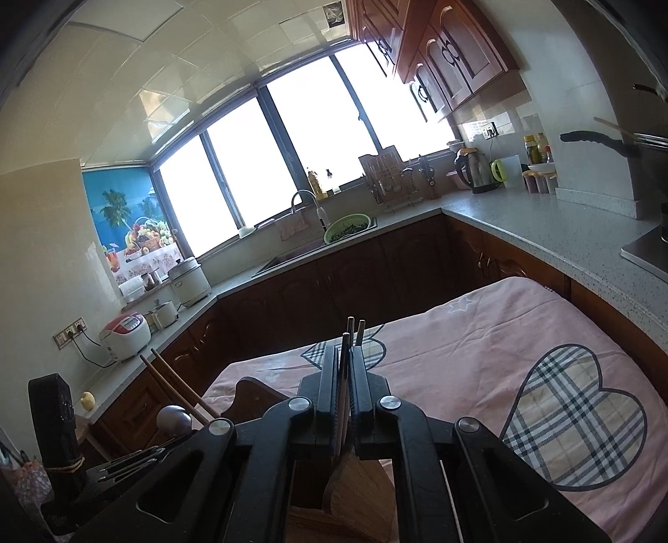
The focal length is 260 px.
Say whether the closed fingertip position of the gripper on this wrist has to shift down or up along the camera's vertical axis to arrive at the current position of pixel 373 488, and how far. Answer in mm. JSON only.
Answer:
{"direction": "down", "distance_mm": 120}

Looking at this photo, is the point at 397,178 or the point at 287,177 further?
the point at 287,177

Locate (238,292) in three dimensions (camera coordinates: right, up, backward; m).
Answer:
(-0.626, -0.039, -1.521)

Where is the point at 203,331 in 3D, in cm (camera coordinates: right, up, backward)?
(-79.6, -26.4, -134.8)

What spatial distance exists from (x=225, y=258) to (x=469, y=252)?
1.923m

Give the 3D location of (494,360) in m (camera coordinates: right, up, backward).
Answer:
(0.221, -0.105, -0.306)

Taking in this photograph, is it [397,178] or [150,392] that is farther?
[397,178]

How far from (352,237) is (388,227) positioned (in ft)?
0.661

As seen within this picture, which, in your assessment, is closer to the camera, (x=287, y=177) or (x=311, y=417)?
(x=311, y=417)

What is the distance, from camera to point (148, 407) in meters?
0.816

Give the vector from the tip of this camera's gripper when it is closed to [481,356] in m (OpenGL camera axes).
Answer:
(0.208, -0.066, -0.198)

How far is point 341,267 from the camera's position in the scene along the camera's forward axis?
139.8 centimetres

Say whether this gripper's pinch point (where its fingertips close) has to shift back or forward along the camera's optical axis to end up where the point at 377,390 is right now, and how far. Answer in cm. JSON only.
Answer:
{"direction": "back", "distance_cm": 4.7}

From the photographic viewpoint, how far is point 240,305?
1.553 meters

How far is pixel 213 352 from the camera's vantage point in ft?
4.490

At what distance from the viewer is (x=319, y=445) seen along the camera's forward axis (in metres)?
0.060

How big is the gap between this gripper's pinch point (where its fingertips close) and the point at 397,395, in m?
0.254

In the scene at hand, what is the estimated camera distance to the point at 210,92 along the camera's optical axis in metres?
1.457

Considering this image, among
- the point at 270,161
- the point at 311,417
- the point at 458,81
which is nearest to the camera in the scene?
the point at 311,417

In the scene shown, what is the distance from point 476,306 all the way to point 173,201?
2.694m

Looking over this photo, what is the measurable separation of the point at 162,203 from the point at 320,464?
2.744 meters

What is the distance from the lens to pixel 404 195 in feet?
5.254

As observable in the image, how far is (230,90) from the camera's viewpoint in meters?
1.577

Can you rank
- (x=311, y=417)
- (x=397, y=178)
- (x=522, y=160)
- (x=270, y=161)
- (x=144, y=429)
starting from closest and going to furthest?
(x=311, y=417) < (x=144, y=429) < (x=522, y=160) < (x=397, y=178) < (x=270, y=161)

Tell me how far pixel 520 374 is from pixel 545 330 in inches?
3.67

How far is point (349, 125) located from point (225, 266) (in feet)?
5.234

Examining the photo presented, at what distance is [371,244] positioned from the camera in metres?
1.337
